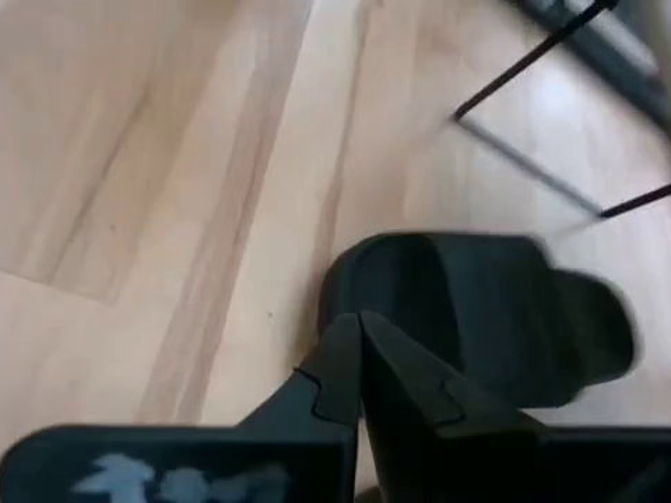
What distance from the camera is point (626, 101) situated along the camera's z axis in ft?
1.911

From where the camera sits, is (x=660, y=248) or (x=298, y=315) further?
(x=660, y=248)

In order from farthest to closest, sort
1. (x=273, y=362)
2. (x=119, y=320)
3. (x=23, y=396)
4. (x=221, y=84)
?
(x=221, y=84) > (x=273, y=362) > (x=119, y=320) > (x=23, y=396)

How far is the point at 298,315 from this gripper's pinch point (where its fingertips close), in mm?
114

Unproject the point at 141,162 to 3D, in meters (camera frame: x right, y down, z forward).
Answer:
(-0.088, -0.040, 0.201)

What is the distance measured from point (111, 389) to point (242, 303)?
65mm

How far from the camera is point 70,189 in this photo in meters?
0.180

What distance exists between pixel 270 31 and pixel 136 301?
0.621 feet

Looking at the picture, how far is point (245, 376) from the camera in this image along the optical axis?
0.195m

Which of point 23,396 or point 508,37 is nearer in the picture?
point 23,396

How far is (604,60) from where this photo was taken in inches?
21.67

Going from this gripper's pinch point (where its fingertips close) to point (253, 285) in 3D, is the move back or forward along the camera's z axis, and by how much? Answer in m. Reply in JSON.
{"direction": "forward", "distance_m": 0.102}

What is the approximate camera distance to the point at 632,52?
1.859 feet

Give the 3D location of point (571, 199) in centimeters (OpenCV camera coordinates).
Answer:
(21.3, -4.8, 41.9)

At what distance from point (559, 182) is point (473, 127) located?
111 mm

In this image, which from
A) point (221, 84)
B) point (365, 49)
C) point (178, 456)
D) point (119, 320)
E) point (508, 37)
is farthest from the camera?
point (508, 37)

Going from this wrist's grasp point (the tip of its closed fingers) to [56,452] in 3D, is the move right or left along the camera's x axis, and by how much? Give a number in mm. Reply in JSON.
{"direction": "left", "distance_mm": 26}

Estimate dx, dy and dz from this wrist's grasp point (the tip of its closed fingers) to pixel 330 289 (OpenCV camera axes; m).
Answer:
(-0.008, 0.000, 0.114)

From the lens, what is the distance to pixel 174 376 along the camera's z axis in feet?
0.585

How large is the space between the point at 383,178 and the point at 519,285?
0.343ft

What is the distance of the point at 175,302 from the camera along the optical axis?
18.8cm

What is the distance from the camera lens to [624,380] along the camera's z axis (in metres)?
0.365

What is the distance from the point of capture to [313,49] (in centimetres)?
29.4

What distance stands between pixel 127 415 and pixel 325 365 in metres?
0.125

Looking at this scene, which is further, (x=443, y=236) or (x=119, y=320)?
(x=443, y=236)

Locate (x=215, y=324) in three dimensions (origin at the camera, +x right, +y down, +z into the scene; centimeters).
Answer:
(-5.3, 3.2, 19.5)

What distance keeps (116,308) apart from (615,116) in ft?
1.936
